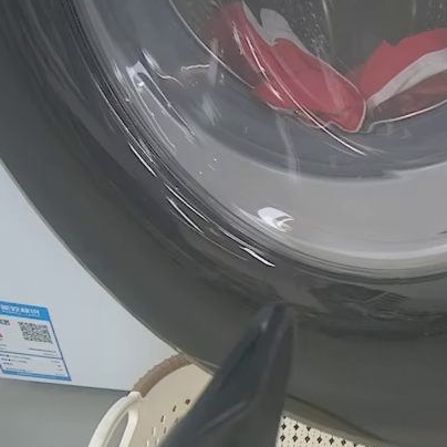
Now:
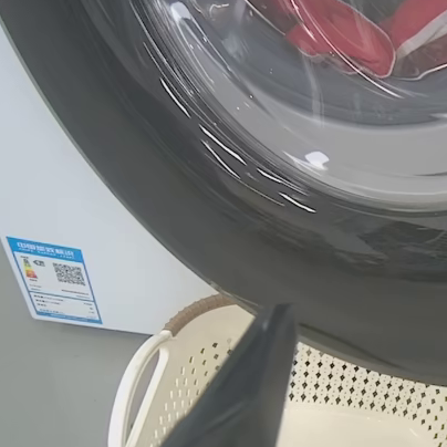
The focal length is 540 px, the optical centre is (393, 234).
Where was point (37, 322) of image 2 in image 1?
[3, 381]
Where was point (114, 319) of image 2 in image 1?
[83, 376]
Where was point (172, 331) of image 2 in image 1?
[141, 391]
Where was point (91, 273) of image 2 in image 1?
[58, 331]
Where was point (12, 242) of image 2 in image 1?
out of view
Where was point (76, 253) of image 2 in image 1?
[42, 312]
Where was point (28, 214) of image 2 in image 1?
out of view
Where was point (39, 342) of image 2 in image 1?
[5, 402]
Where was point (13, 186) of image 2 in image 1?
out of view
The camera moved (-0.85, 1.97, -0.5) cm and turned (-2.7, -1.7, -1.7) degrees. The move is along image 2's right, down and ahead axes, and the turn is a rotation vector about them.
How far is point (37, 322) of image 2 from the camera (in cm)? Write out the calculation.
Same point in image 1: (3, 381)
Lens distortion: too large to triangulate
Depth ≈ 59.5 cm
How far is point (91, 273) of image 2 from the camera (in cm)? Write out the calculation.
Same point in image 1: (58, 331)
Lens distortion: small
Corrected for the turn = (58, 331) rotated by (2.7, 1.7, 1.7) degrees = (80, 294)
Disparity in y = 294 - 273 = 21 px
Pixels from centre = 294 - 234 = 60 px
Depth = (focal length · move down - pixels from centre · move ahead) / disparity = (540 · 1.97 - 60 · (-0.5)) / 21 = (1063.8 - (-30)) / 21 = 1093.8 / 21 = 52.1 cm
